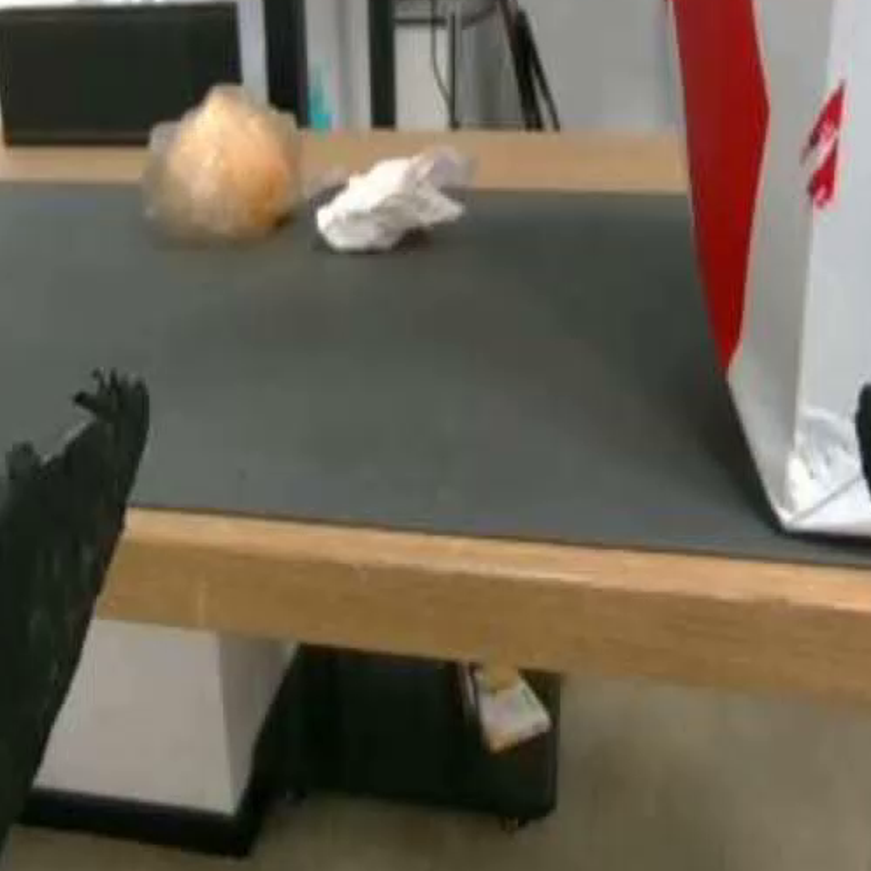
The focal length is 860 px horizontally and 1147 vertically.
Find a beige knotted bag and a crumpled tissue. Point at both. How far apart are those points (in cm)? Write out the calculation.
Beige knotted bag: at (220, 185), depth ≈ 48.6 cm
Crumpled tissue: at (390, 206), depth ≈ 46.5 cm
Offset across the image ≈ 9.9 cm
Depth offset = 48.6 - 46.5 = 2.1 cm
Distance = √(offset across the image² + depth offset²) = √(9.9² + 2.1²) = 10.1 cm
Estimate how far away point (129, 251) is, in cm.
48.6
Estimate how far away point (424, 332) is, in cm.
37.2
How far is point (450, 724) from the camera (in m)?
1.368
